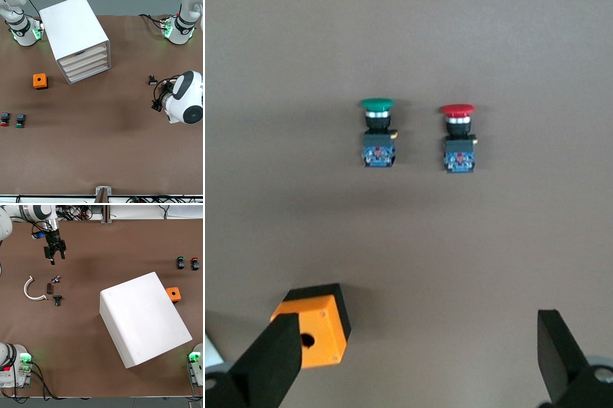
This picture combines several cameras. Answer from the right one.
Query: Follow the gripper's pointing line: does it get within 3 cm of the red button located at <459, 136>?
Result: No
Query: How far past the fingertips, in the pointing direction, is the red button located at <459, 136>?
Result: Approx. 319 mm
